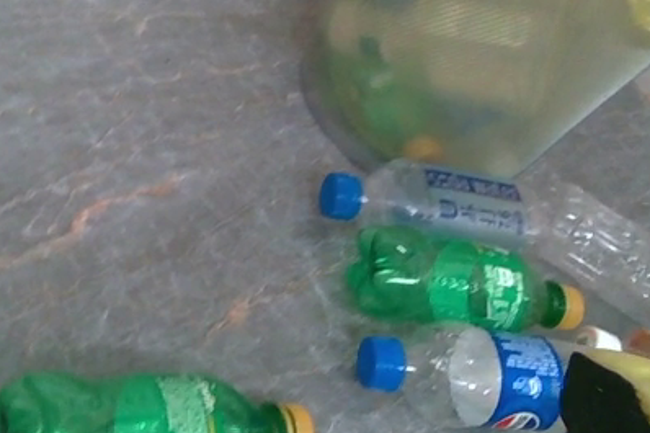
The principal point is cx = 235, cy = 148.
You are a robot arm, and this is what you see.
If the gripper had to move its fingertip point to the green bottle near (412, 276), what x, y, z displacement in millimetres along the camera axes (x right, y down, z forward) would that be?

(107, 44, 300)

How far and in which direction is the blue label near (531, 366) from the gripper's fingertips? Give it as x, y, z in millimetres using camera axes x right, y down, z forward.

(169, 91, 273)

